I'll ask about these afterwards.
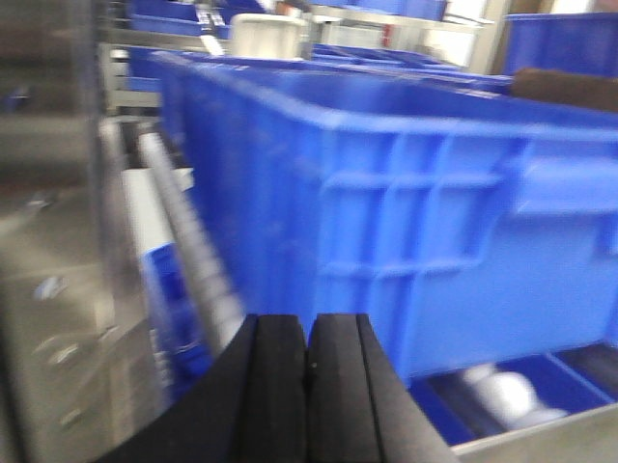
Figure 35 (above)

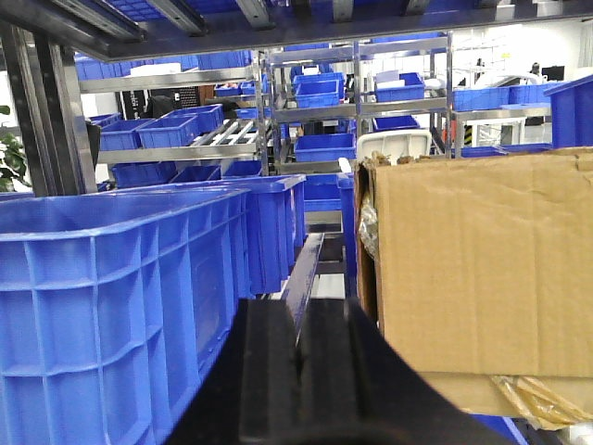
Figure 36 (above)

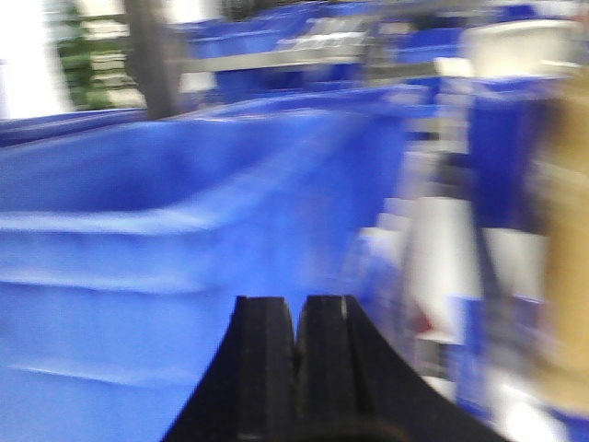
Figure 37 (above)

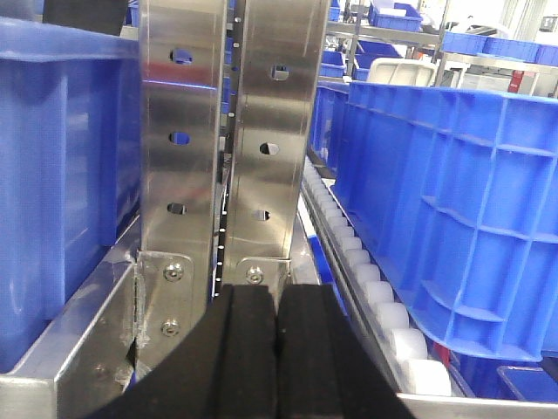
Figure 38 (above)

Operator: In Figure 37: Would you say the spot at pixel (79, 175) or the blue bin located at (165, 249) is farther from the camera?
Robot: the spot at pixel (79, 175)
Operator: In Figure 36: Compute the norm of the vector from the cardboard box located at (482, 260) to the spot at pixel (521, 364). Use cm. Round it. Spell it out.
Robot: eight centimetres
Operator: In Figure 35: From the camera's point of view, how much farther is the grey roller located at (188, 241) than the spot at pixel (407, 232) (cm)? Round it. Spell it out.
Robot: twenty-six centimetres
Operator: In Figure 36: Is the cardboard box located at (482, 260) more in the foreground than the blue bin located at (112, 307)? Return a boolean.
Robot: false
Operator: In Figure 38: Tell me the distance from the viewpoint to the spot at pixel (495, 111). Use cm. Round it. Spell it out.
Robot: twenty-four centimetres
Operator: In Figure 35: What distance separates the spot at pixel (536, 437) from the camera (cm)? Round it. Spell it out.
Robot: twenty-five centimetres
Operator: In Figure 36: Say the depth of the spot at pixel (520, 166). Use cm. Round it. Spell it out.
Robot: thirty-two centimetres
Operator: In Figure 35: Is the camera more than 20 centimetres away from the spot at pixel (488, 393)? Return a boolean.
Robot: true
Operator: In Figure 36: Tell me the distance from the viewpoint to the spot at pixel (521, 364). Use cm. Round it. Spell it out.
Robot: thirty-three centimetres
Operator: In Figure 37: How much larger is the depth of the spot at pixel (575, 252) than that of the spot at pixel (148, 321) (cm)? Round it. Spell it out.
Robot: four centimetres
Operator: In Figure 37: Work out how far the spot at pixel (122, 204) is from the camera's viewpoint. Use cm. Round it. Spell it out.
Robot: fifty-eight centimetres
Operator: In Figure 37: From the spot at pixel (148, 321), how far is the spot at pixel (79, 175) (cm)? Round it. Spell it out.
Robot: thirty-eight centimetres
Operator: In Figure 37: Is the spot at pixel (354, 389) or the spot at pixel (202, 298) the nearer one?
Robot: the spot at pixel (354, 389)
